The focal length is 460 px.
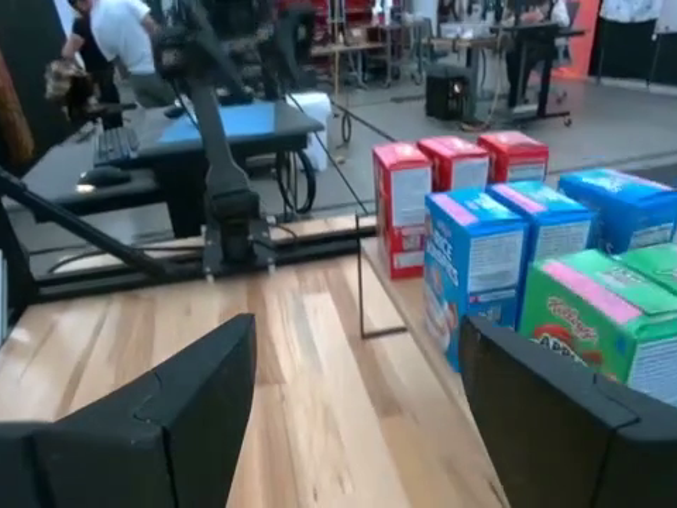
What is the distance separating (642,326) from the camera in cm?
20.0

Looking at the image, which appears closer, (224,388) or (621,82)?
(224,388)

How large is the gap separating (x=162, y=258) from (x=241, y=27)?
45.6 cm

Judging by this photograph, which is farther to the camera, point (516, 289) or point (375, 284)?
point (375, 284)

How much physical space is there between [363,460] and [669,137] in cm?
475.7

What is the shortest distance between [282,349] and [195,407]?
22.40 inches

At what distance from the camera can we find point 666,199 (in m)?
0.325

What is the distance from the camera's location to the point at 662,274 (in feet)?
0.777

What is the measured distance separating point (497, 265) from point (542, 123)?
4956 mm

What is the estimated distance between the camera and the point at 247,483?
17.42 inches

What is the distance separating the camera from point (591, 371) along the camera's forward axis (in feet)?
0.255

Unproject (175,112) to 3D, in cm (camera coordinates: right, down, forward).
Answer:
(-49.7, -43.1, 137.3)

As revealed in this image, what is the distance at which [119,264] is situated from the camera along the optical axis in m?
0.821

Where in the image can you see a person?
(122,34)

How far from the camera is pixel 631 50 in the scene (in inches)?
210.48

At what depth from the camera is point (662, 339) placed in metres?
0.200

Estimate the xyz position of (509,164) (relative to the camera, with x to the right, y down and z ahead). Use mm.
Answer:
(165, -86, 451)

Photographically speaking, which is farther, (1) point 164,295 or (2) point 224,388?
(1) point 164,295
